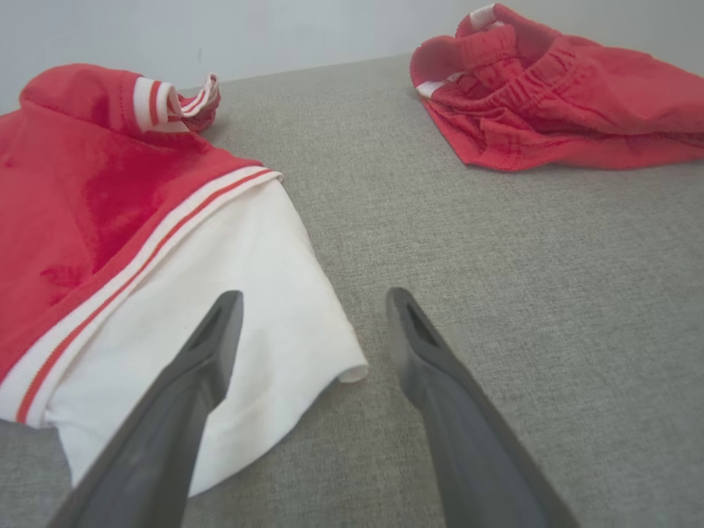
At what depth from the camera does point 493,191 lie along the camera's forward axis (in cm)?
18.2

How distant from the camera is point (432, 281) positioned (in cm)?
15.0

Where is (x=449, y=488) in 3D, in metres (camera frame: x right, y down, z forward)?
(0.018, 0.041, 0.066)

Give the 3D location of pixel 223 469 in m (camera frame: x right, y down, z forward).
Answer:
(-0.040, 0.064, 0.109)

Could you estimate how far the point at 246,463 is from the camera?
111 mm

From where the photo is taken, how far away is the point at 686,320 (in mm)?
138

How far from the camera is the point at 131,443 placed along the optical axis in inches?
2.30

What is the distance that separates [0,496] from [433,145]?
24.3 cm

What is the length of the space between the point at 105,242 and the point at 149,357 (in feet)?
0.23

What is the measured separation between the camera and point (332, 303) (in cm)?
13.6

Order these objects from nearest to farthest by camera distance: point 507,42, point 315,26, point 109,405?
point 109,405
point 507,42
point 315,26

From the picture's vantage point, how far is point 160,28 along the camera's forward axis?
449 mm

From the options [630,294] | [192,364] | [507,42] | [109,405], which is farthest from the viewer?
[507,42]

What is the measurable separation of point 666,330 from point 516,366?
0.06 meters

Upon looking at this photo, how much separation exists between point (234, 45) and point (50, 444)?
51.5cm

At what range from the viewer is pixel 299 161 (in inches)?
8.21

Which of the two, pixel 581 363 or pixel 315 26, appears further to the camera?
pixel 315 26

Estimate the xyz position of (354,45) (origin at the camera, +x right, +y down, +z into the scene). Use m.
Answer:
(0.004, -0.306, 0.503)

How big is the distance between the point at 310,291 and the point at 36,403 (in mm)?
103

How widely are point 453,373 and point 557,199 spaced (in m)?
0.14

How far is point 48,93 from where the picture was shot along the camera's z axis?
155 mm

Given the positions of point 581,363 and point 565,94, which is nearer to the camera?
point 581,363

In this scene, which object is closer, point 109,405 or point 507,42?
point 109,405
